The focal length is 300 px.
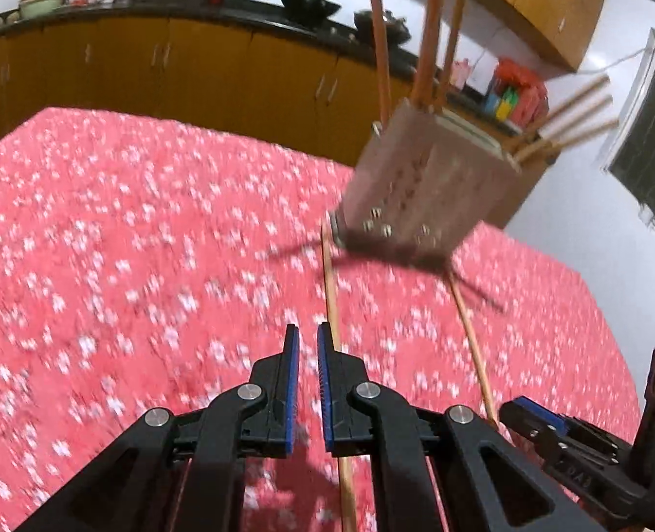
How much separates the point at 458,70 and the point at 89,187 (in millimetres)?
2072

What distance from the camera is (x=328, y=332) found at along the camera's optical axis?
4.48 inches

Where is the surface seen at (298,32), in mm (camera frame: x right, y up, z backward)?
(-102, 958, -958)

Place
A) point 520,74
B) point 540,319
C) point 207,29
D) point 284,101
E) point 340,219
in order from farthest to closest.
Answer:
point 520,74 > point 284,101 > point 207,29 > point 540,319 > point 340,219

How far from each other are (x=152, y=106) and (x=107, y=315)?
1.379m

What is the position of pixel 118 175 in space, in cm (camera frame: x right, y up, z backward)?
(-19.9, 8.6, -22.8)

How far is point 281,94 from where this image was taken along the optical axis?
3.802ft

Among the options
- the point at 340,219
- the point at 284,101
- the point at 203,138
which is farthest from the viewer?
the point at 284,101

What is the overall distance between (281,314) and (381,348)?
0.078 meters

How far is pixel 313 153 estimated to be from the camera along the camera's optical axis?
1408mm

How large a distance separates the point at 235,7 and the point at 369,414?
1.914m

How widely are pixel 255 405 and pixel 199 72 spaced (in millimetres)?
1385

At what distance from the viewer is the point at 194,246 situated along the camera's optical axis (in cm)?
21.2

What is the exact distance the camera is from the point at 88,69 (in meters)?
0.828

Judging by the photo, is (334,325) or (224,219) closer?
(334,325)

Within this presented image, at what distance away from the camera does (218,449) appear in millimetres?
56

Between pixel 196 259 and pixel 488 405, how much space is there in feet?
0.872

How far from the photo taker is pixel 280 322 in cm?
19.9

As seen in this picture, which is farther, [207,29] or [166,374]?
[207,29]

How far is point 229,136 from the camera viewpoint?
0.344 meters

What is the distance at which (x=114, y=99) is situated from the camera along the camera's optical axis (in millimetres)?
991

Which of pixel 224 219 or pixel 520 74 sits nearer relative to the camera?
pixel 224 219

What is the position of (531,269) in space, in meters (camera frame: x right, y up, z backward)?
(0.372, -0.009, -0.456)
